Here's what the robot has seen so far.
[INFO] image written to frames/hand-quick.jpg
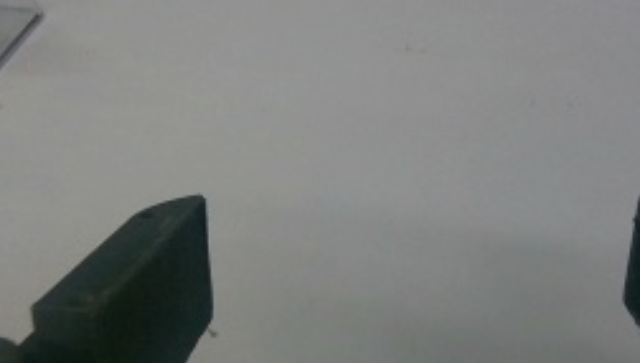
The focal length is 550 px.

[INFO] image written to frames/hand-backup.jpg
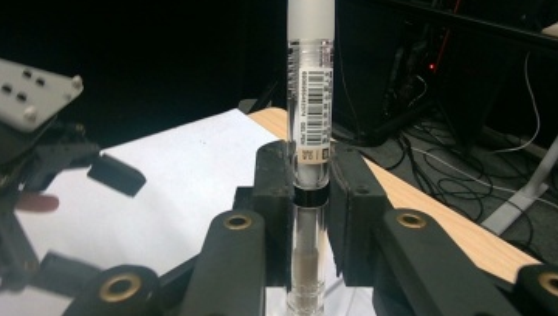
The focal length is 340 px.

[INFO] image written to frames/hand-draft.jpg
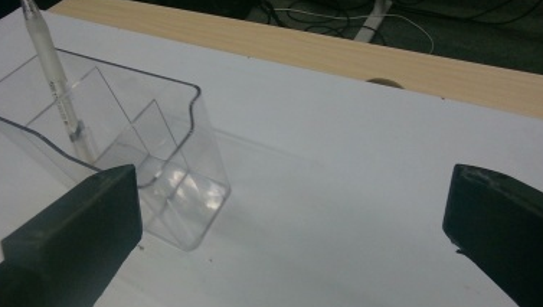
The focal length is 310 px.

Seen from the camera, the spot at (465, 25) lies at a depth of 1.43 metres.
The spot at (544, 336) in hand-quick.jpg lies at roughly 0.14 metres from the camera.
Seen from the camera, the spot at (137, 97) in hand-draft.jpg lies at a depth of 0.20 metres.
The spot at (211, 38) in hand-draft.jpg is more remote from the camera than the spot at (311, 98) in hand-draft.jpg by 0.11 metres.
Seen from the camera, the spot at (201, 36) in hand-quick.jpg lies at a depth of 0.24 metres.
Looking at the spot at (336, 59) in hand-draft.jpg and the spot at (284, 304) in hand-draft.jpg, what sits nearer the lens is the spot at (284, 304) in hand-draft.jpg.
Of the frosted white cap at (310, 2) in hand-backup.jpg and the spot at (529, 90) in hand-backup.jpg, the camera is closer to the frosted white cap at (310, 2) in hand-backup.jpg.
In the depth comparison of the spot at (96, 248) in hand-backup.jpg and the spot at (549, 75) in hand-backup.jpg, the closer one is the spot at (96, 248) in hand-backup.jpg.
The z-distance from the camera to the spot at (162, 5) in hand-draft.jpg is 1.41 metres.
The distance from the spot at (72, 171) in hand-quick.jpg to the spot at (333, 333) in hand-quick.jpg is 0.12 metres.
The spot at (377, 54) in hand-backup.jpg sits 1.46 metres from the camera.
